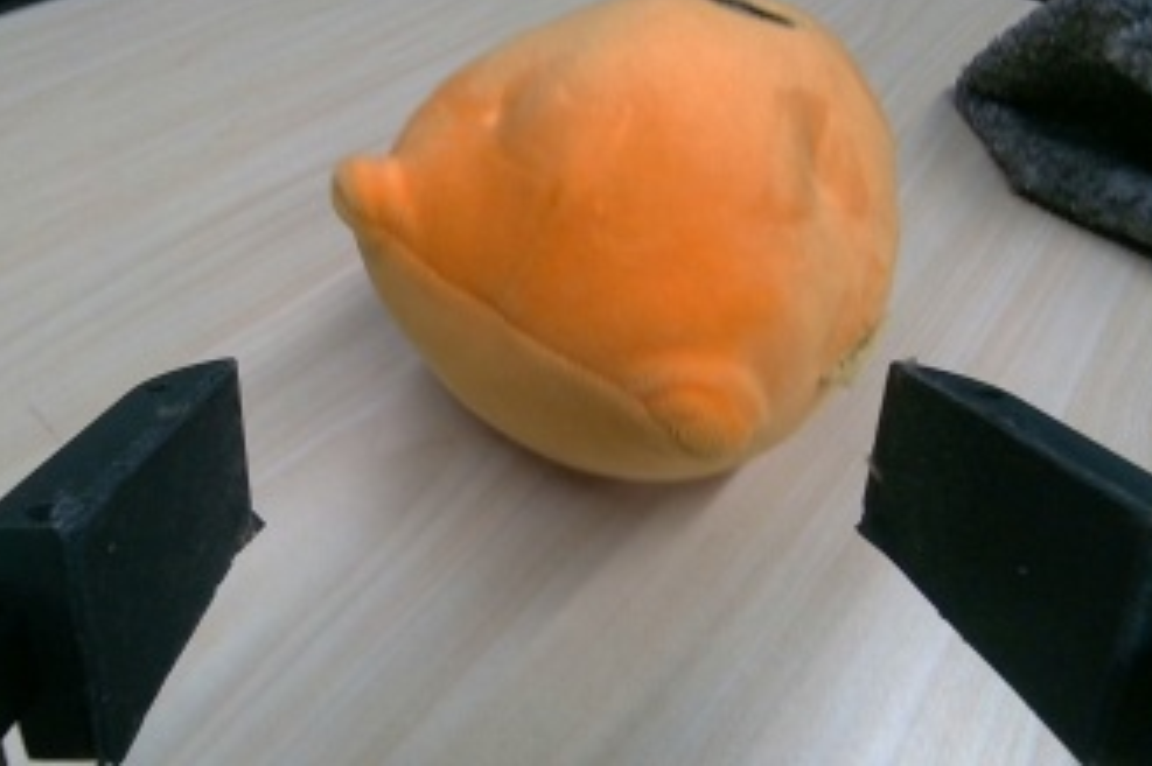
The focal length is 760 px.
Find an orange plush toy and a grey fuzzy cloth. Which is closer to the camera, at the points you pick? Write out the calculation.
Orange plush toy: pixel (621, 215), depth ≈ 14.7 cm
Grey fuzzy cloth: pixel (1094, 92), depth ≈ 31.0 cm
Compare the depths: 14.7 < 31.0
Closer: orange plush toy
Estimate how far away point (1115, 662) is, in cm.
6.5
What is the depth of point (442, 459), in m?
0.218
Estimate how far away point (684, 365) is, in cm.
14.5
